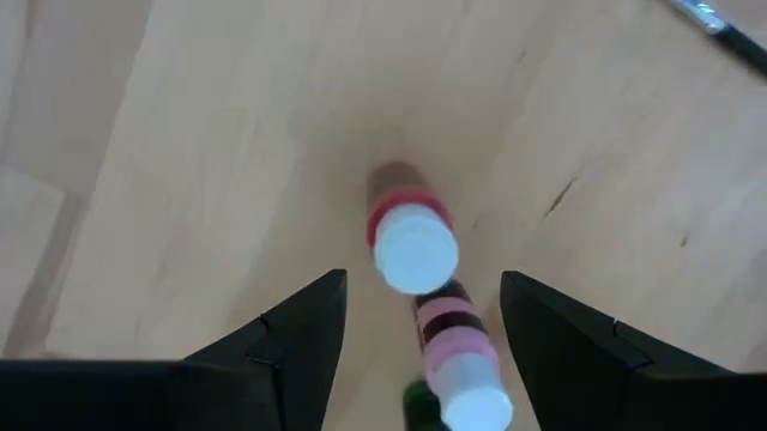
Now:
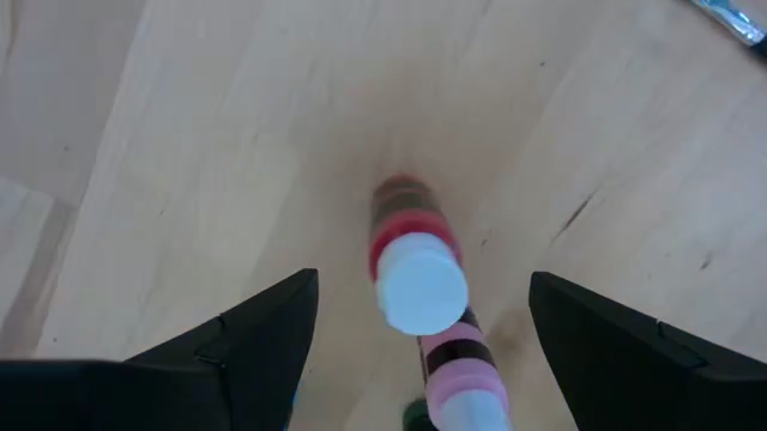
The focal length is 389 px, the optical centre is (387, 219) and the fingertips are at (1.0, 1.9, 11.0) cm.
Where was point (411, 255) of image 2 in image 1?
[407, 220]
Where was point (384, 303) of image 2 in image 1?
[381, 265]
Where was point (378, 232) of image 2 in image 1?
[375, 205]
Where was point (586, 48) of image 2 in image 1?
[563, 42]
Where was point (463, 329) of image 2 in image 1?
[456, 303]
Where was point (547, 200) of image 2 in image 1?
[533, 183]
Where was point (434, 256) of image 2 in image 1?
[428, 223]
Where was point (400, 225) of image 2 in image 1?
[396, 198]
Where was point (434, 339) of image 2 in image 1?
[429, 309]
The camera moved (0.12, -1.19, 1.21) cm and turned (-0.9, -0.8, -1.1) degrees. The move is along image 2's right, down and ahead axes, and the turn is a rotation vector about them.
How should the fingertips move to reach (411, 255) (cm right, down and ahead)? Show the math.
Same point in image 1: (407, 220)
Lens distortion: small
With the camera's turn undone = (407, 220) rotated by (0.9, 0.8, 1.1) degrees = (412, 214)
Disparity in y = 214 - 255 = -41 px
Pixels from centre = 214 - 219 = -5 px
Depth = (focal length · move down - pixels from centre · move ahead) / disparity = (389 · (-1.19) - (-5) · 1.21) / (-41) = (-462.91 - (-6.05)) / (-41) = -456.86 / (-41) = 11.1 cm
Right of the camera = (x - centre x) · depth / focal length = (411 - 387) · 11.1 / 389 = 0.7 cm
Down from the camera = (y - centre y) · depth / focal length = (255 - 219) · 11.1 / 389 = 1.0 cm
From the fingertips = (right, down, depth) - fingertips = (0.7, 1.0, 11.1) - (1.0, 1.9, 11.0) = (-0.3, -0.9, 0.1) cm
Between the fingers? yes
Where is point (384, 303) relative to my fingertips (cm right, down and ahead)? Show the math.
Same point in image 1: (381, 265)
Lens distortion: small
With the camera's turn undone = (381, 265) rotated by (0.9, 0.8, 1.1) degrees = (386, 259)
Disparity in y = 259 - 303 = -44 px
Pixels from centre = 259 - 219 = 40 px
Depth = (focal length · move down - pixels from centre · move ahead) / disparity = (389 · (-1.19) - 40 · 1.21) / (-44) = (-462.91 - 48.4) / (-44) = -511.31 / (-44) = 11.6 cm
Right of the camera = (x - centre x) · depth / focal length = (384 - 387) · 11.6 / 389 = -0.1 cm
Down from the camera = (y - centre y) · depth / focal length = (303 - 219) · 11.6 / 389 = 2.5 cm
From the fingertips = (right, down, depth) - fingertips = (-0.1, 2.5, 11.6) - (1.0, 1.9, 11.0) = (-1.1, 0.6, 0.6) cm
Between the fingers? yes
